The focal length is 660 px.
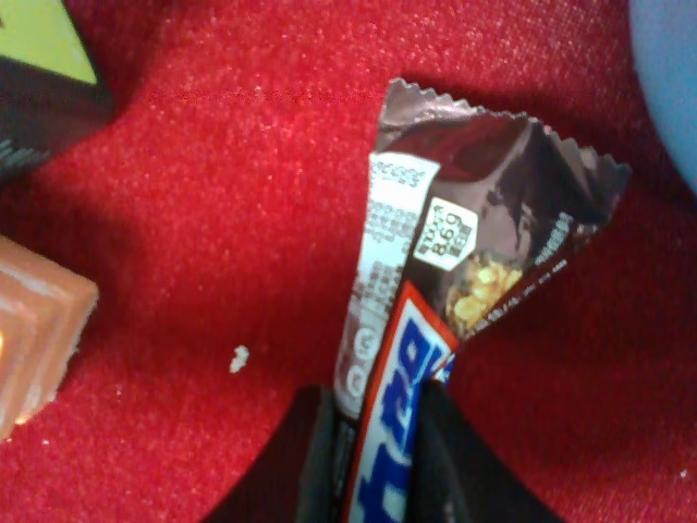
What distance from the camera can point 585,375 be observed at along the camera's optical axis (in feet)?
0.428

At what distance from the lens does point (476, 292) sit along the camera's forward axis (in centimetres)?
10.0

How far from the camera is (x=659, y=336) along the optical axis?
0.128 m

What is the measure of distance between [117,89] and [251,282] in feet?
0.140

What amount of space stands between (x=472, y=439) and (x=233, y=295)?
2.34 inches

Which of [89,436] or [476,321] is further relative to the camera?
[89,436]

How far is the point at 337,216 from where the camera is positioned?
124 mm

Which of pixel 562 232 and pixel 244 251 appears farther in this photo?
pixel 244 251

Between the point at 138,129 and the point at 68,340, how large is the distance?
0.041m

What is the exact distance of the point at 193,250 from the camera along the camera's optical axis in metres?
0.126

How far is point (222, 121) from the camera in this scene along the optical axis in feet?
0.400

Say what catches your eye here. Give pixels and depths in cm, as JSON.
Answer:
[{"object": "wooden block", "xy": [33, 328], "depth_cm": 10.4}, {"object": "bar", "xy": [479, 218], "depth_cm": 10.0}]

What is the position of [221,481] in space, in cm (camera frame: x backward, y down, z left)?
(-13.5, 4.5, 2.5)

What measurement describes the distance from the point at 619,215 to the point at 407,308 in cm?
4.9

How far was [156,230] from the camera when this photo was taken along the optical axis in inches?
4.95

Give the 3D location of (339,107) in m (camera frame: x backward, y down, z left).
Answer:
(-0.121, -0.028, 0.001)

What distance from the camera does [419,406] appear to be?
3.83 inches
